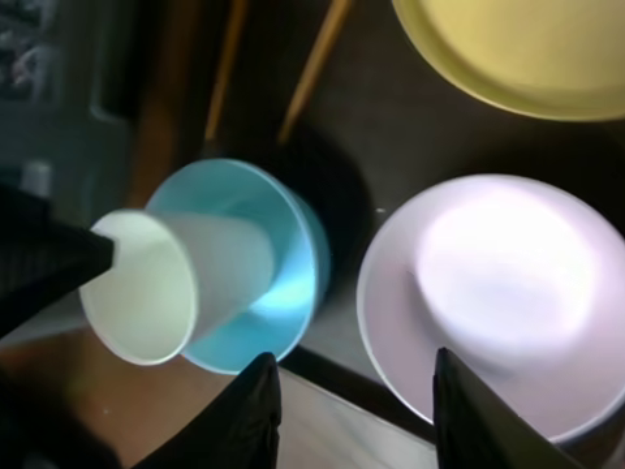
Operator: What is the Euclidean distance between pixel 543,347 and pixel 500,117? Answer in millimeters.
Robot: About 118mm apart.
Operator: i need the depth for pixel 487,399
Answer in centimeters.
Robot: I'd say 6.7cm.
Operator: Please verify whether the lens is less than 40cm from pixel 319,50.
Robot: yes
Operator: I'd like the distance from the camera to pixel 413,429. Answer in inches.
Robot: 9.5in.
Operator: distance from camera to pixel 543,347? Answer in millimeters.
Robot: Pixel 543,347 sits about 203mm away.
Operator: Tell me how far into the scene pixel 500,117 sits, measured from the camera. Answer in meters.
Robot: Roughly 0.208m from the viewpoint.
